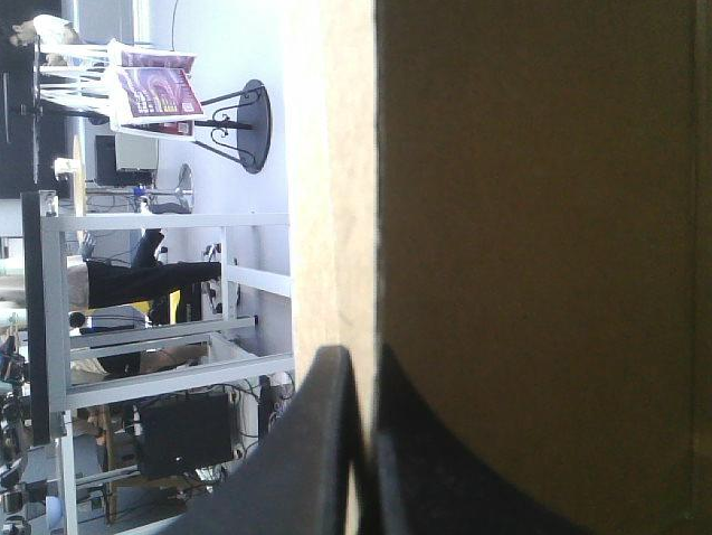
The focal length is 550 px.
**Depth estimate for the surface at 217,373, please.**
Around 187.0 cm.

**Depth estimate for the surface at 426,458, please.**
Around 7.6 cm.

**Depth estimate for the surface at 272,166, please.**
Around 229.2 cm.

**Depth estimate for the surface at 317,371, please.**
Around 10.4 cm.

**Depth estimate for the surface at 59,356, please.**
Around 149.2 cm.

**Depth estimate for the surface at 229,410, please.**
Around 253.3 cm.

